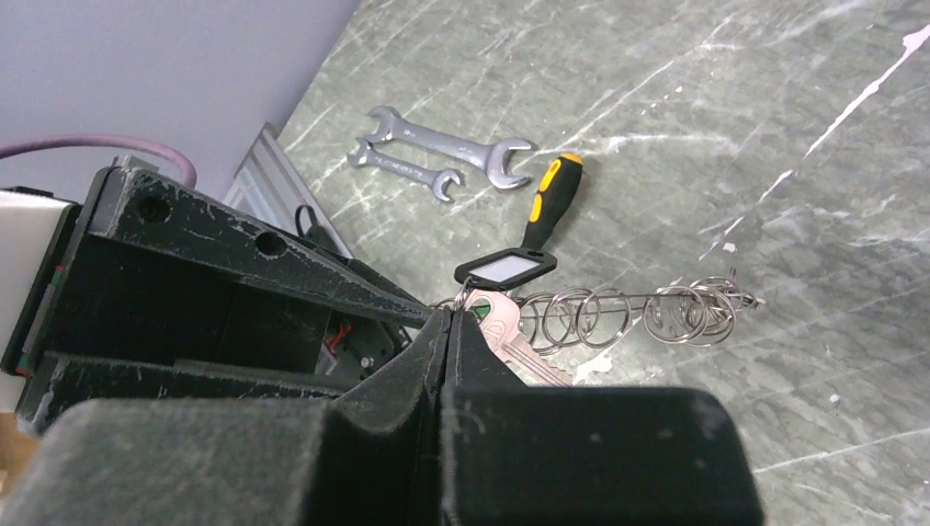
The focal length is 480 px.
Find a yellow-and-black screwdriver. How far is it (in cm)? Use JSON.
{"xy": [556, 191], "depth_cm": 37.9}
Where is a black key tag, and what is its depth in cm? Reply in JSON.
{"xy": [501, 271], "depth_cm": 16.4}
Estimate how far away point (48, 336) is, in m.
0.12
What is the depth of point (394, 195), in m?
0.51
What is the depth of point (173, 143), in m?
0.60
